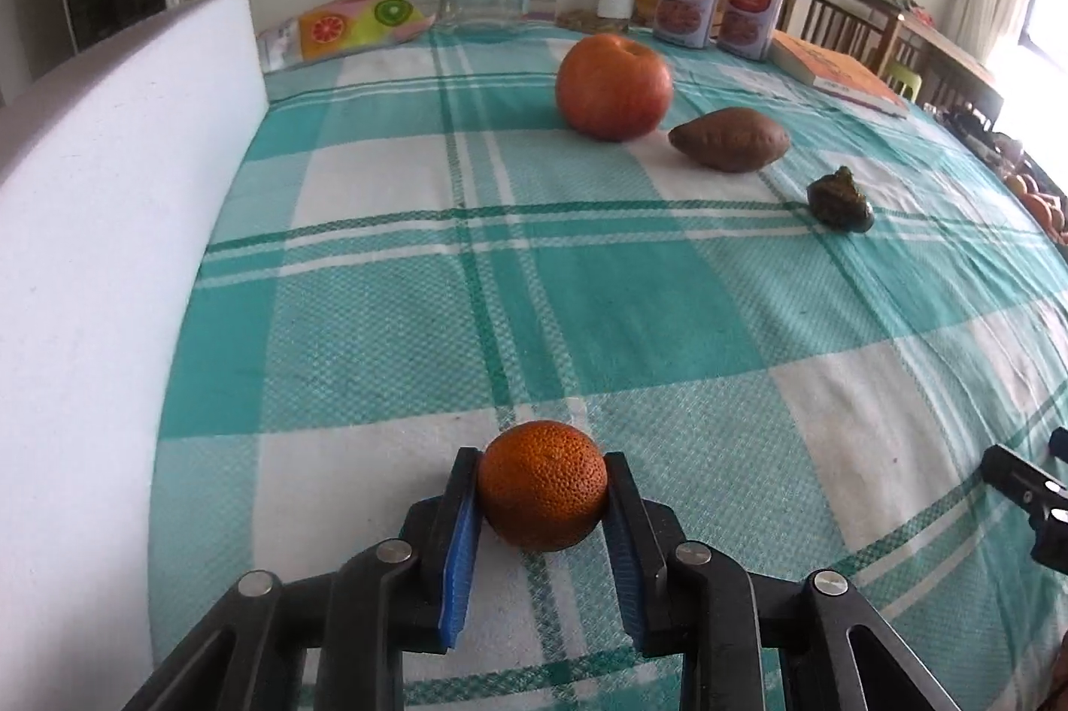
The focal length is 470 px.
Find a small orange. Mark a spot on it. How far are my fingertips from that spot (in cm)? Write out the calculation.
Where the fingertips would meet: pixel (534, 466), depth: about 13.1 cm
Small orange: pixel (543, 476), depth: about 9.6 cm
Forward = object depth - fingertip depth = 9.6 - 13.1 = -3.5 cm
Right of the fingertips: about 0.2 cm
Down from the fingertips: about -0.7 cm
Distance = sqrt(forward^2 + right^2 + down^2) = sqrt((-3.5)^2 + 0.2^2 + (-0.7)^2) = 3.6 cm
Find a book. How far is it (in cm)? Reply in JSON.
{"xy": [835, 73], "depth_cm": 40.7}
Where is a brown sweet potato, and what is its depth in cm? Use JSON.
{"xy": [731, 140], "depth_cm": 21.9}
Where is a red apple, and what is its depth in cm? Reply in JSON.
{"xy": [614, 93], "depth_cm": 21.8}
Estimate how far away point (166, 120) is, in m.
0.127
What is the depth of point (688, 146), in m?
0.223
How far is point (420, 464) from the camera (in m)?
0.127
